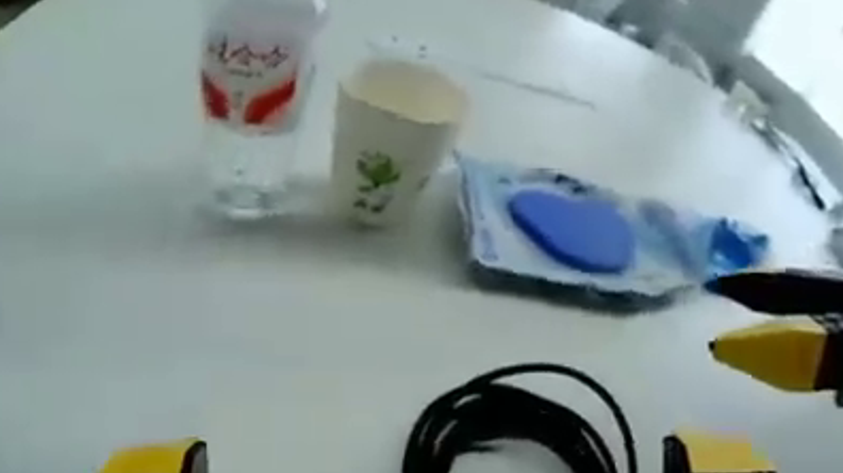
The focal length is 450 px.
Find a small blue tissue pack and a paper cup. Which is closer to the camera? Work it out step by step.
Small blue tissue pack: at (554, 233), depth ≈ 29.7 cm
Paper cup: at (399, 116), depth ≈ 20.2 cm
Depths: 20.2 < 29.7
Closer: paper cup
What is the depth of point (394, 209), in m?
0.253
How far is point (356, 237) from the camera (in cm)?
25.6
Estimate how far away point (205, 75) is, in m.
0.173
